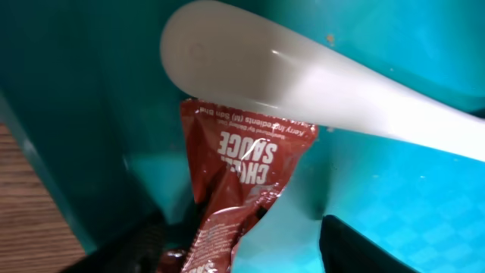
Query: The gripper should point straight at the red wrapper near (246, 145). How far must it move in each in-plane direction? No need to be exact.
Result: Go 2 millimetres right and 40 millimetres up.
